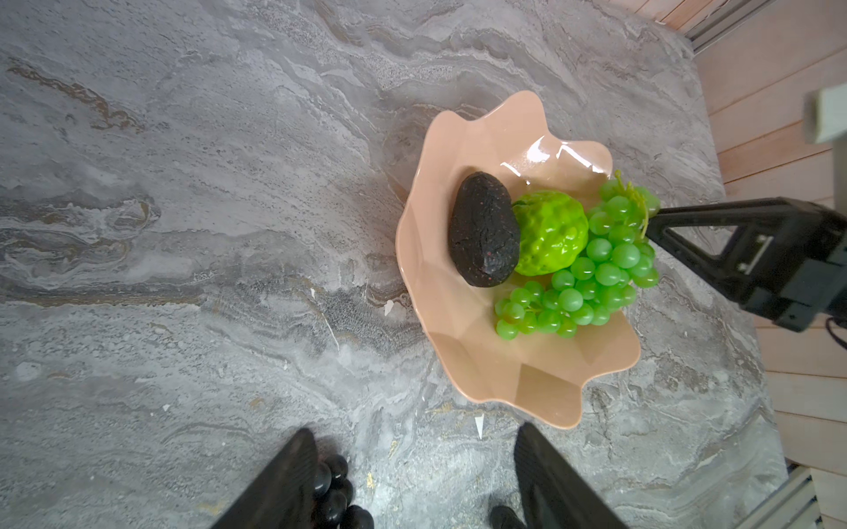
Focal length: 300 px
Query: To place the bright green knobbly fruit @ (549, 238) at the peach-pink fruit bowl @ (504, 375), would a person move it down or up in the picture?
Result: Down
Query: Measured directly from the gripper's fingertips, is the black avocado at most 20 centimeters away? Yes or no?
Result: Yes
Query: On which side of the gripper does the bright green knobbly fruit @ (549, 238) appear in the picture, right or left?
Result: Right
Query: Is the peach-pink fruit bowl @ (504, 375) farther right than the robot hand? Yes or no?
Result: Yes
